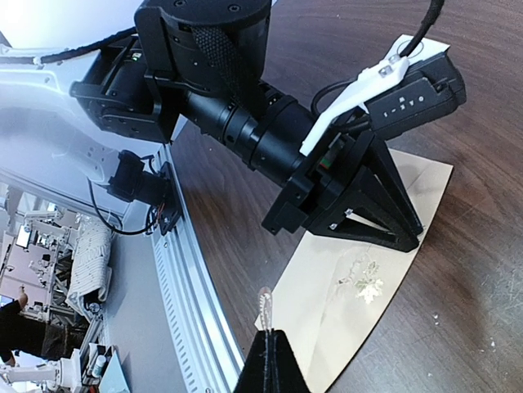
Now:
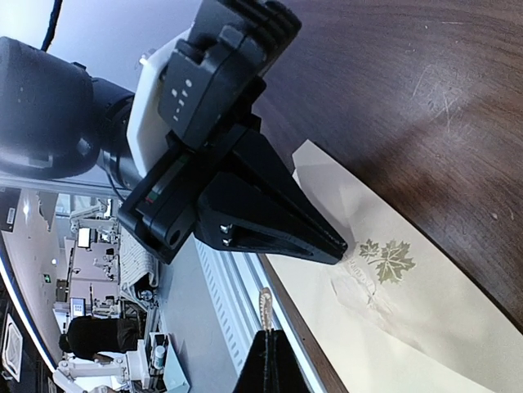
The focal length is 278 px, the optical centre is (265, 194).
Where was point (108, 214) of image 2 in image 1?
[62, 222]
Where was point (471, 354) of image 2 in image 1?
[350, 358]
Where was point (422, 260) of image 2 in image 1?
[325, 301]
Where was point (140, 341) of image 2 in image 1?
[75, 350]
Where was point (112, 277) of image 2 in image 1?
[44, 283]
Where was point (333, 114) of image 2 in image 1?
hidden
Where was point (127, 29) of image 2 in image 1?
hidden
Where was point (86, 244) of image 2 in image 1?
[24, 244]
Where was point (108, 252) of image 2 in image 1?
[44, 257]
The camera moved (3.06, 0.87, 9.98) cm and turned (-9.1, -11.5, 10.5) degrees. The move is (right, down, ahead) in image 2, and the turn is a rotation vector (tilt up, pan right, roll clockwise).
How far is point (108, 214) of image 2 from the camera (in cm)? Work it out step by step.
Same point in image 1: (62, 222)
Lens distortion: too large to triangulate
Estimated depth ≈ 121.9 cm
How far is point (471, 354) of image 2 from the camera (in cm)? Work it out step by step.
Same point in image 1: (350, 358)
Lens distortion: too large to triangulate
Estimated depth ≈ 9.0 cm
